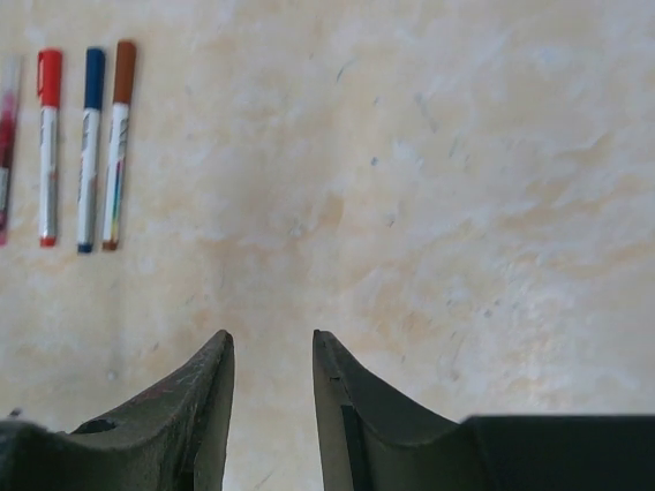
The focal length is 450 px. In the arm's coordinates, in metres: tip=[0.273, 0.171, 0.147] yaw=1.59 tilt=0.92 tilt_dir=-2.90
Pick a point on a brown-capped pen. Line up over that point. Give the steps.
Brown-capped pen: pixel (126, 46)
Where the gripper would land: (337, 315)
Offset right in the picture ≈ -0.139 m
Offset up in the picture ≈ 0.178 m
Picture right, in the arm's axes = (cos(yaw), sin(yaw)) = (cos(1.59), sin(1.59)) = (-0.019, 1.000)
Picture up, in the arm's axes = (-sin(yaw), cos(yaw)) = (-1.000, -0.019)
Move = offset right · picture right + offset up · picture up = -0.139 · (-0.019, 1.000) + 0.178 · (-1.000, -0.019) = (-0.175, -0.142) m
Goal = tip + move = (0.273, 0.171) + (-0.175, -0.142) = (0.098, 0.029) m
Length of the move = √((-0.175)² + (-0.142)²) = 0.225 m
Lined up before moving (within 0.02 m)? 0.225 ≥ 0.02, so no
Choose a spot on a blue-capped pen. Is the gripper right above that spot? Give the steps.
Blue-capped pen: pixel (95, 54)
Where the gripper would land: (337, 315)
Offset right in the picture ≈ -0.164 m
Offset up in the picture ≈ 0.175 m
Picture right, in the arm's axes = (cos(yaw), sin(yaw)) = (cos(1.59), sin(1.59)) = (-0.019, 1.000)
Picture up, in the arm's axes = (-sin(yaw), cos(yaw)) = (-1.000, -0.019)
Move = offset right · picture right + offset up · picture up = -0.164 · (-0.019, 1.000) + 0.175 · (-1.000, -0.019) = (-0.172, -0.167) m
Goal = tip + move = (0.273, 0.171) + (-0.172, -0.167) = (0.101, 0.004) m
Length of the move = √((-0.172)² + (-0.167)²) = 0.240 m
Lined up (within 0.02 m)? 0.240 ≥ 0.02, so no
